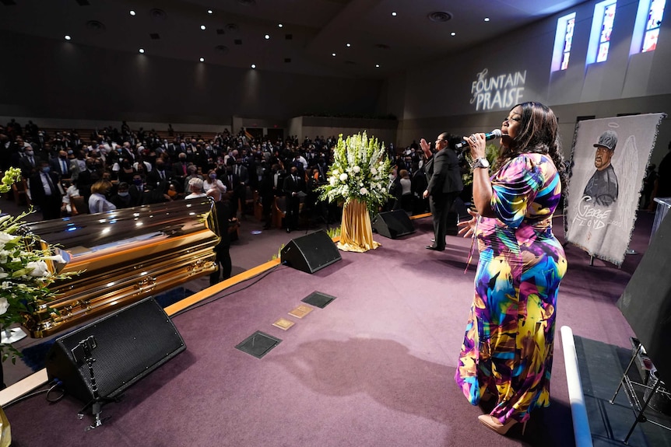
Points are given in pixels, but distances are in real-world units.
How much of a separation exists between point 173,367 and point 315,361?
3.38 ft

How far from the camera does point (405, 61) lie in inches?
786

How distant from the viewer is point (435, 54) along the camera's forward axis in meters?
17.9

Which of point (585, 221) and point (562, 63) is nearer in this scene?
point (585, 221)

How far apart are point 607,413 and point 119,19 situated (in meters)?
22.0

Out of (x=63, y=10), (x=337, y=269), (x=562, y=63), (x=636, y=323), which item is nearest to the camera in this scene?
(x=636, y=323)

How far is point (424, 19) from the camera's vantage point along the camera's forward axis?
1307 cm

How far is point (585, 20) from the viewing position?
10898 mm

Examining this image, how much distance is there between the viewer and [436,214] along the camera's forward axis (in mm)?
5145

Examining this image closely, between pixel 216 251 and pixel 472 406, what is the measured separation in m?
3.13

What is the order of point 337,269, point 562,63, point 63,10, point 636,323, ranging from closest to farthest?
1. point 636,323
2. point 337,269
3. point 562,63
4. point 63,10

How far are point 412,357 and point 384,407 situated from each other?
0.59 m

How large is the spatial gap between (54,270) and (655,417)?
12.9 ft

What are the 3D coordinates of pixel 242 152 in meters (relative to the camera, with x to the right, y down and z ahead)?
(-3.96, -3.01, 14.02)

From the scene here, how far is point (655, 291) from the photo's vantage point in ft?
5.69

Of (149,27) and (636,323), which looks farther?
(149,27)

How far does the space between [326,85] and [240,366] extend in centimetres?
2484

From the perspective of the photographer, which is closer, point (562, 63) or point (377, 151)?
point (377, 151)

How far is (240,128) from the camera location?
2322cm

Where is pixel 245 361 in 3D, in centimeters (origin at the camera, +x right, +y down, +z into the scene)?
(-68, 104, 248)

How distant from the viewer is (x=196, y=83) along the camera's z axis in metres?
20.9

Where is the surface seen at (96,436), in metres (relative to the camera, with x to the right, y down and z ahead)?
(-1.32, 1.17, 1.81)

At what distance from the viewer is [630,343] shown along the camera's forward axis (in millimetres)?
2881
